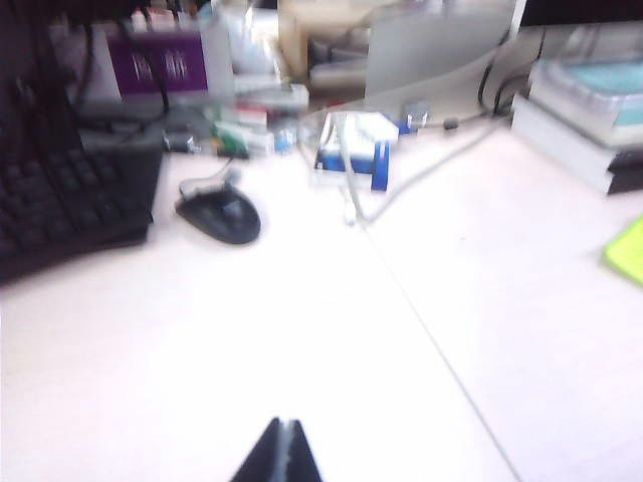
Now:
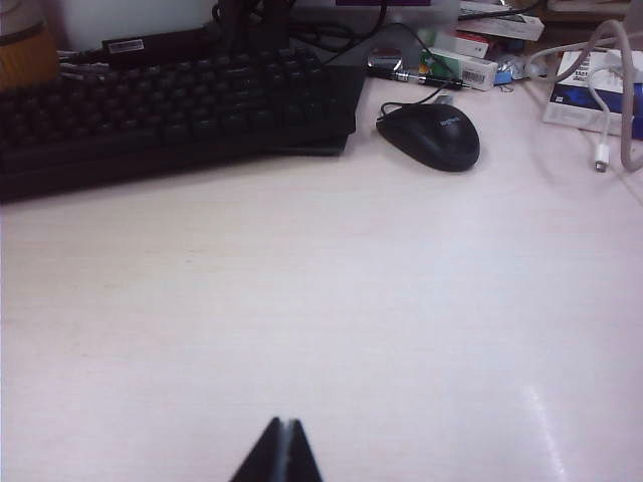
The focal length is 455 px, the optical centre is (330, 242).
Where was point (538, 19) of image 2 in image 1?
[304, 87]
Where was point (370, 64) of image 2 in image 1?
[166, 140]
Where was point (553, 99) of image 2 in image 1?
[315, 166]
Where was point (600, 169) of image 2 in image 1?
[351, 224]
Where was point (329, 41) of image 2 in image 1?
[120, 127]
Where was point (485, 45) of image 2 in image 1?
[264, 114]
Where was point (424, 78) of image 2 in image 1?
[215, 151]
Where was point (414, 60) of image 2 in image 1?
[206, 132]
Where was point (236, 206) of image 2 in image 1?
[48, 317]
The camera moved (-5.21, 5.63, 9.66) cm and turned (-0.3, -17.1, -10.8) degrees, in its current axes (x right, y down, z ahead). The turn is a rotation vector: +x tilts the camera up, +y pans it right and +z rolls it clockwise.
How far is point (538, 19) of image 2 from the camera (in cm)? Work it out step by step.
Same point in image 1: (304, 87)
Lens distortion: small
Without the rotation = (304, 87) rotated by (0.3, 17.1, 10.8) degrees = (473, 89)
Parallax in y = 89 - 19 = 70 px
Pixels from centre = 89 - 242 = -153 px
Depth = (focal length * move down - pixels from centre * move ahead) / parallax = (455 * 5.63 - (-153) * 9.66) / 70 = (2561.65 - (-1477.98)) / 70 = 4039.63 / 70 = 57.7 cm
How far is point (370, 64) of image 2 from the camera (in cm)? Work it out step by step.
Same point in image 1: (166, 140)
Lens distortion: small
Without the rotation = (166, 140) rotated by (0.3, 17.1, 10.8) degrees = (328, 128)
Parallax in y = 128 - 64 = 64 px
Pixels from centre = 128 - 242 = -114 px
Depth = (focal length * move down - pixels from centre * move ahead) / parallax = (455 * 5.63 - (-114) * 9.66) / 64 = (2561.65 - (-1101.24)) / 64 = 3662.89 / 64 = 57.2 cm
